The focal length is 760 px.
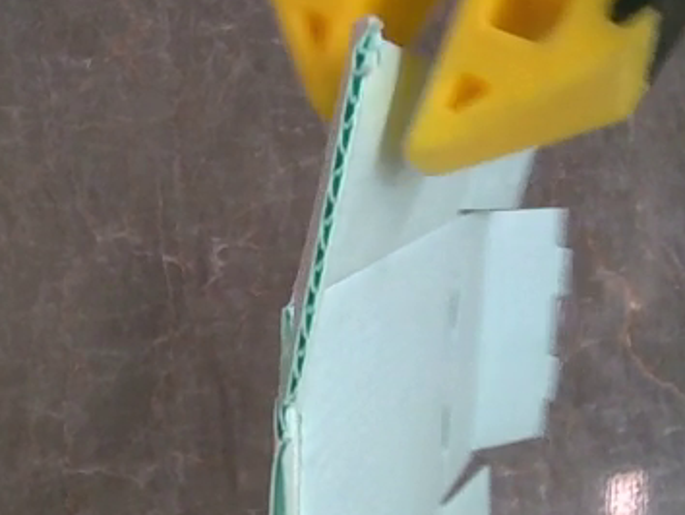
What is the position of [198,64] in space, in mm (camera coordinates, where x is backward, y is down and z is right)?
(-542, -134, -102)

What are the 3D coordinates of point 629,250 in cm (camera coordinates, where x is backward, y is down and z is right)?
(-49.9, -0.3, 18.0)

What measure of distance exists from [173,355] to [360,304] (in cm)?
31.0

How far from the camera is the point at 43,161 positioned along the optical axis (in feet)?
1.607

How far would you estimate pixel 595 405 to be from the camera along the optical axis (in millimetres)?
443

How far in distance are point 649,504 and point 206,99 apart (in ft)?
1.223

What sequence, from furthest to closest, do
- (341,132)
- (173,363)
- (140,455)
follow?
1. (173,363)
2. (140,455)
3. (341,132)

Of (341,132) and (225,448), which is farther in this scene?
(225,448)

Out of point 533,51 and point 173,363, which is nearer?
point 533,51

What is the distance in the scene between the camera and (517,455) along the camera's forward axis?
42.4 centimetres

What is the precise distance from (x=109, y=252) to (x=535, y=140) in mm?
376

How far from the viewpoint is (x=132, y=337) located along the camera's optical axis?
43.5 centimetres

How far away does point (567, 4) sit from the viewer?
11.3cm

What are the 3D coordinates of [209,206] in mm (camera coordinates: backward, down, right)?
(-485, -32, -85)

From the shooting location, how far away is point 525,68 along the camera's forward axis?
0.114 m

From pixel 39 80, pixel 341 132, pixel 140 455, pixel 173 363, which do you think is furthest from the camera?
pixel 39 80

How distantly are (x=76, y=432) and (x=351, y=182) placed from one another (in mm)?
339

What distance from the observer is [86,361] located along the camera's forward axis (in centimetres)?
42.5

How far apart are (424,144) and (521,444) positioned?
340 millimetres

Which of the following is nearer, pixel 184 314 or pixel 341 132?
pixel 341 132

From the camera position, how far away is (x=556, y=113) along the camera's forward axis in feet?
0.396

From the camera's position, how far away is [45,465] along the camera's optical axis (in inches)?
15.48

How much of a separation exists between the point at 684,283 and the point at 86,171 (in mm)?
385
